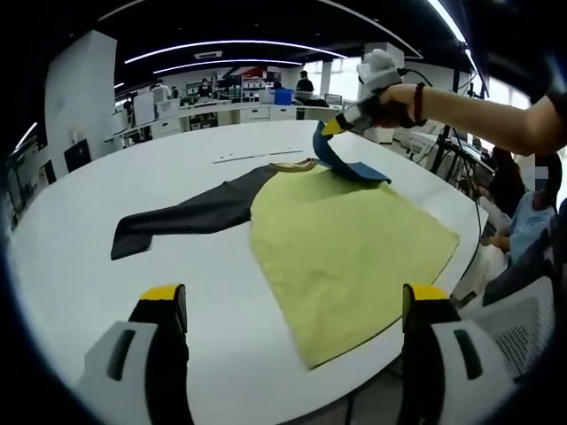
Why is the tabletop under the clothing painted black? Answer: It isn't; the tabletop is white.
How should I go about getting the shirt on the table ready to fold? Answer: Lay it flat and smooth out wrinkles.
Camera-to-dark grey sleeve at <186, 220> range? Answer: Close to 28.3 cm.
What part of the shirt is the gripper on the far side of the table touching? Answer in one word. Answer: Sleeve
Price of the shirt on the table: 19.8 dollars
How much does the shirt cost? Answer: 19.8 dollars
